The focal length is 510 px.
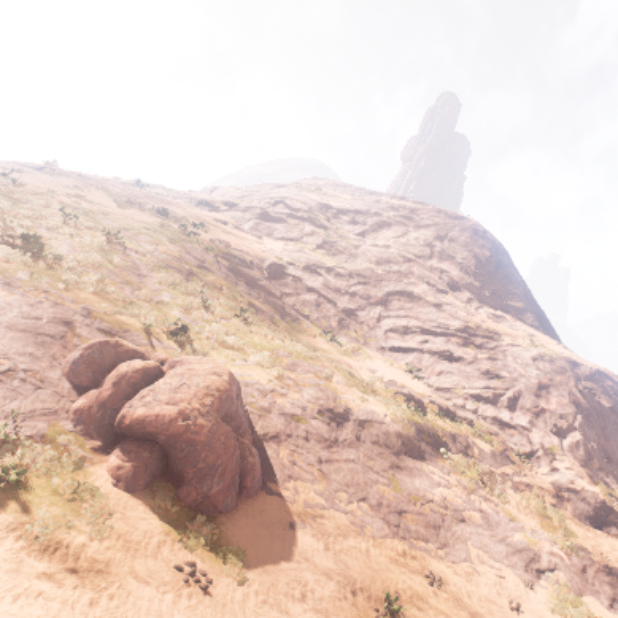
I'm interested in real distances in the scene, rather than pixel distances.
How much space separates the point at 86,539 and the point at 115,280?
11.0m

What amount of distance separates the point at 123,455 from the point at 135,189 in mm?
26600

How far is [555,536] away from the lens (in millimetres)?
18318

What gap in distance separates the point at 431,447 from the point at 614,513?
9.31 m

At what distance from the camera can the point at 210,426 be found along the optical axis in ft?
41.9

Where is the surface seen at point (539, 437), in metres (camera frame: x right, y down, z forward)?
(11.75, 6.46, 25.14)

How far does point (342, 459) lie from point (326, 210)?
32.7 m

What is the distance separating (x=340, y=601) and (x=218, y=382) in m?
5.92

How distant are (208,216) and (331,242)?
922cm

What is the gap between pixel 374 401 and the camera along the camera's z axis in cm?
2039

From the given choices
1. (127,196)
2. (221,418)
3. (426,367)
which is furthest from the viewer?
(127,196)

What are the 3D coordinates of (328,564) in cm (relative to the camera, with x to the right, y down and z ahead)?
(54, 600, 1251)

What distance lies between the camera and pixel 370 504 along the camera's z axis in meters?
15.6

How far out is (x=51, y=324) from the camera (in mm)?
14957

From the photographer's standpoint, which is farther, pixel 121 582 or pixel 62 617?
pixel 121 582

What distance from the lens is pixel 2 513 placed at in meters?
10.1

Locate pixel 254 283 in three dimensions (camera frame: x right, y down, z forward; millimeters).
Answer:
(-2782, -1481, 28126)

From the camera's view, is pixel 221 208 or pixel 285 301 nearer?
pixel 285 301

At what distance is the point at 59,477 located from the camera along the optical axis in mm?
11433

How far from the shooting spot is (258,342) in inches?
805

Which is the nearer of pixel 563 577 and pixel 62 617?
pixel 62 617

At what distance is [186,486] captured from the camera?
12368 millimetres

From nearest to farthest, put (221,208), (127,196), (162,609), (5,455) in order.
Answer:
1. (162,609)
2. (5,455)
3. (127,196)
4. (221,208)
